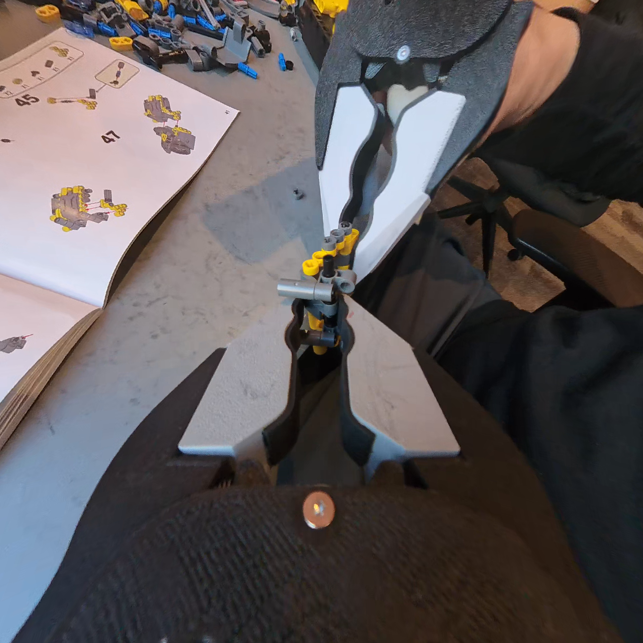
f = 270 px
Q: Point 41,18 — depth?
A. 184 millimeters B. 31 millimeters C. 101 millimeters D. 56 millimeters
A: A
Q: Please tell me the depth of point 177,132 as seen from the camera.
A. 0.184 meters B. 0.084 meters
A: A
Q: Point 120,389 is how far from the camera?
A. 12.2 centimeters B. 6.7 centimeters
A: A
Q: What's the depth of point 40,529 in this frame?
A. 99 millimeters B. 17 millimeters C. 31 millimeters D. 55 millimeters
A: A
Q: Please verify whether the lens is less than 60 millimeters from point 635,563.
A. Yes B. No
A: B
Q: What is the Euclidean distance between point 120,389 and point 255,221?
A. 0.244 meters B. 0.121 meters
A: B
